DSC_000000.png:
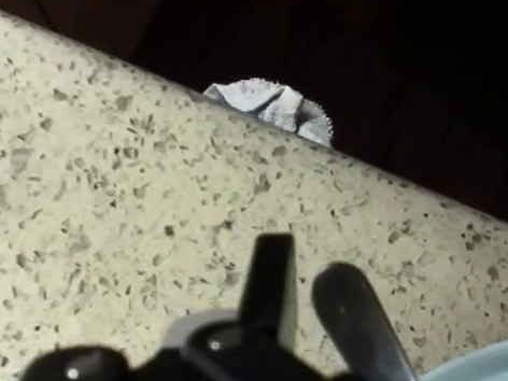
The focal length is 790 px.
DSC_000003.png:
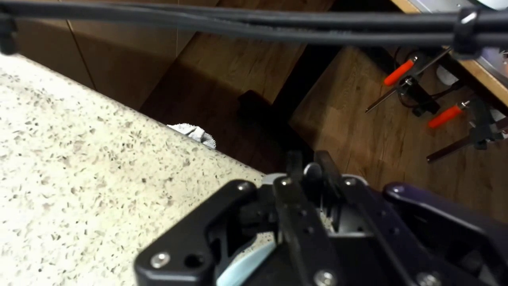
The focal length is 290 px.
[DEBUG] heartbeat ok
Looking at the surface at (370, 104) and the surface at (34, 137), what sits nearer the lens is the surface at (34, 137).
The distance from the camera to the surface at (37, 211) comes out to 193 millimetres.
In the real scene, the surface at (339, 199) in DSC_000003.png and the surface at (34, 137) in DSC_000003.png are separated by 216 millimetres, point to point.
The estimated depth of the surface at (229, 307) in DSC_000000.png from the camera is 259 millimetres.
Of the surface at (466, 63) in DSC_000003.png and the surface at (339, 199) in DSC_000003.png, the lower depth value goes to the surface at (339, 199) in DSC_000003.png.
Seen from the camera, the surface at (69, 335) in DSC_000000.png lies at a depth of 257 millimetres.
